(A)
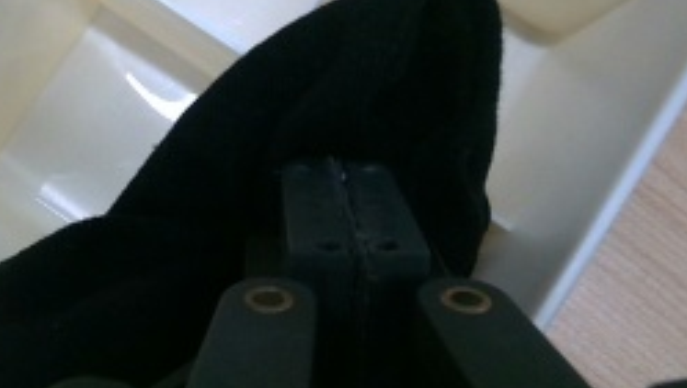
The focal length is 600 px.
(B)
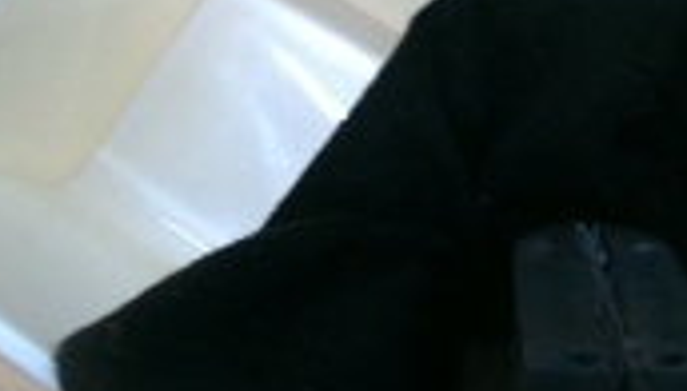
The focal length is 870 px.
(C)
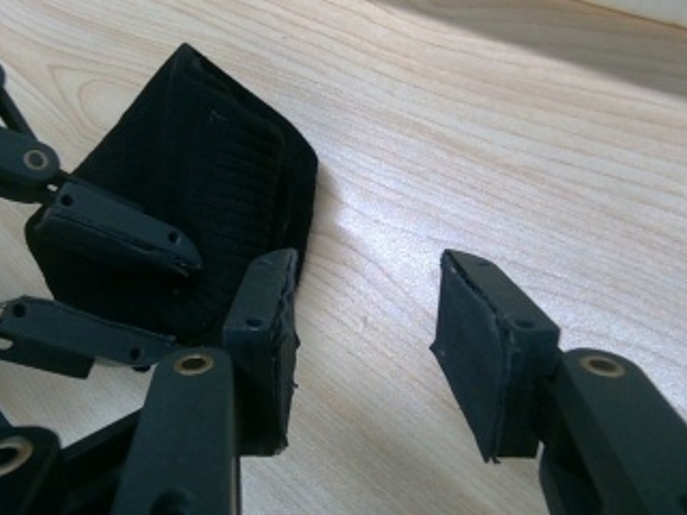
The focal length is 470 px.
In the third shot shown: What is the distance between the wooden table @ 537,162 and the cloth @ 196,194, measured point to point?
Best guess: 0.108 m.
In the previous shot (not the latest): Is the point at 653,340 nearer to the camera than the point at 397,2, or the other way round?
That would be the point at 653,340.
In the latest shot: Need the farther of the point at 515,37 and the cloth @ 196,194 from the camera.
The point at 515,37 is more distant.
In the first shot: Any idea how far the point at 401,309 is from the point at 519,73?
I'd say 0.113 m.
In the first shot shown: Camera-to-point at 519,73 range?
I'd estimate 0.173 m.
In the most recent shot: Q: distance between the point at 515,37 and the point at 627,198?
It comes to 0.070 m.
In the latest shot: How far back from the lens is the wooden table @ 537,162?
Maybe 0.150 m.
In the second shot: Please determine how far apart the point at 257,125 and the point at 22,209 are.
Best guess: 0.044 m.
